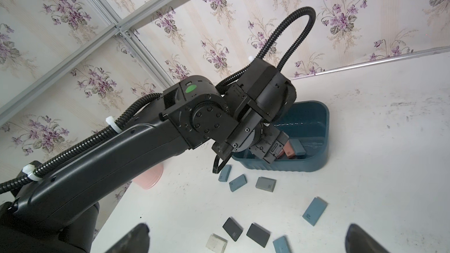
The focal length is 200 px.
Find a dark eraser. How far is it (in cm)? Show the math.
Pixel: (256, 234)
Endpoints: (248, 229), (267, 240)
Apparent span = sqrt((267 - 248)^2 + (240 - 229)^2) = 22 px
Physical span: about 4.4 cm
Depth = focal length * physical span / apparent span = 200 * 4.4 / 22 = 40.0 cm
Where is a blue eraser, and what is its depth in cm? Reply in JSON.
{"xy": [318, 205], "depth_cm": 38.3}
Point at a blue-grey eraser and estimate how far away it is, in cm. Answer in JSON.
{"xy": [238, 181], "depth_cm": 50.5}
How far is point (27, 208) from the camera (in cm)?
19.9
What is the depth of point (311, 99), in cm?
58.3
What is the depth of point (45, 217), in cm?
21.0
